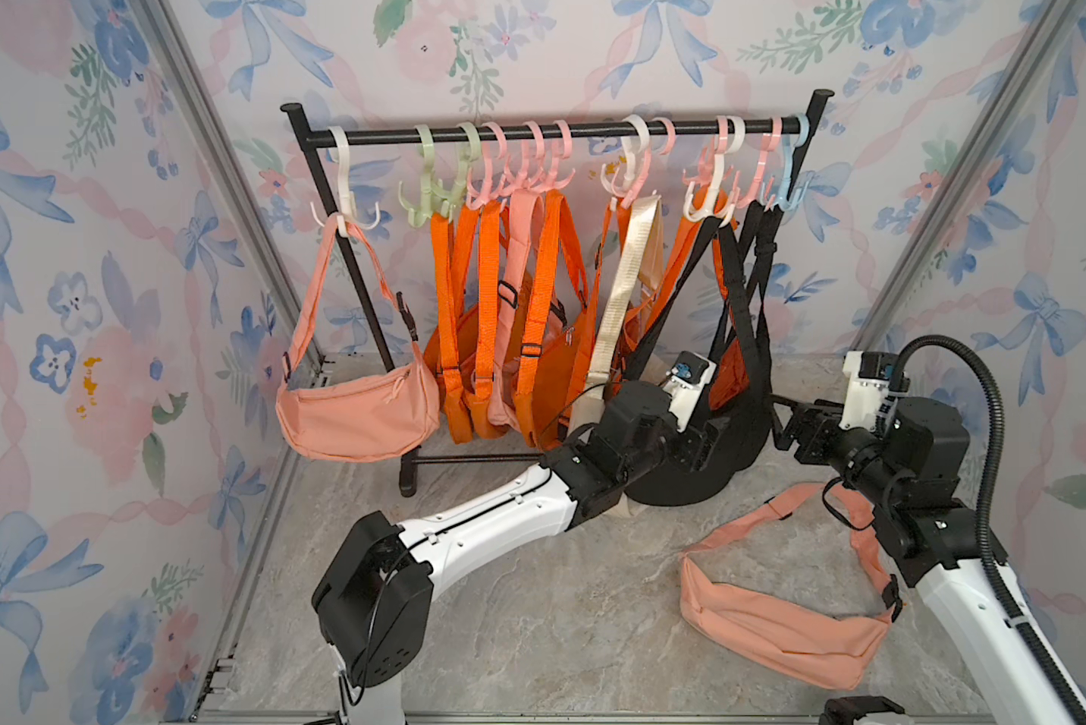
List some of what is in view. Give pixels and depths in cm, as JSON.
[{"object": "white hook", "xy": [348, 214], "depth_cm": 73.2}]
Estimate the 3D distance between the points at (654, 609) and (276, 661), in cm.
57.6
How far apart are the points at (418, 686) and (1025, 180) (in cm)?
115.4
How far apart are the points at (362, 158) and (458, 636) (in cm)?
78.4
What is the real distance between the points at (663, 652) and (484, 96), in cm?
88.6
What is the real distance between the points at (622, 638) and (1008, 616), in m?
0.511
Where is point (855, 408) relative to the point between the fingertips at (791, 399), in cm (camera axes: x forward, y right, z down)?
-10.1, 3.2, 1.3
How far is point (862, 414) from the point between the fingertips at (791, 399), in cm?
10.9
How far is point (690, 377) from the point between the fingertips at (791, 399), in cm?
18.2
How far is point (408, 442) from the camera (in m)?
0.935
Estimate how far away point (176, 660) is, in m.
0.818
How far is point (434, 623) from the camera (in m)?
0.876
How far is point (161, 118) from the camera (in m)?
0.792
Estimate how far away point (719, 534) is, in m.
0.958
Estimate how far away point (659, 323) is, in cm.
81.9
